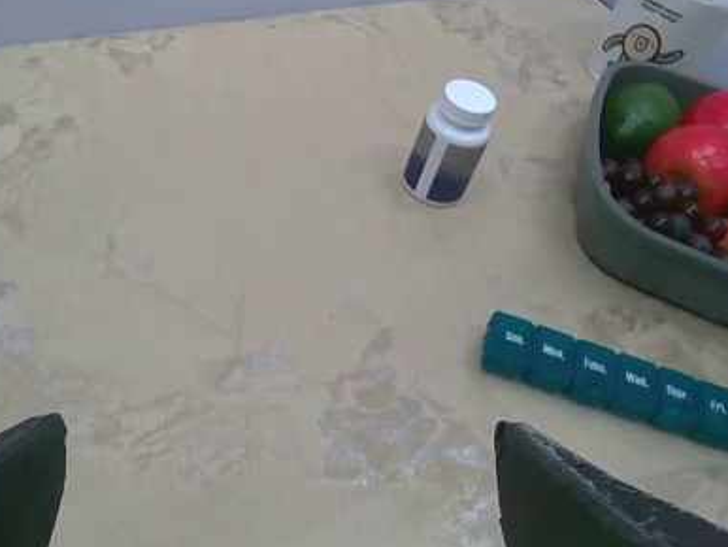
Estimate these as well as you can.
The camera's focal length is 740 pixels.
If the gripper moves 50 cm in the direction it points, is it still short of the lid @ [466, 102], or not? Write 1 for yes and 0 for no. 0
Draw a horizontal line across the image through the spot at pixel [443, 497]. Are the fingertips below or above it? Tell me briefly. The fingertips appear above the spot at pixel [443, 497] in the image.
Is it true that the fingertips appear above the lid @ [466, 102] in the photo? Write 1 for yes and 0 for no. 0.
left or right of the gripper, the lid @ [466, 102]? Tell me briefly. Right, I think.
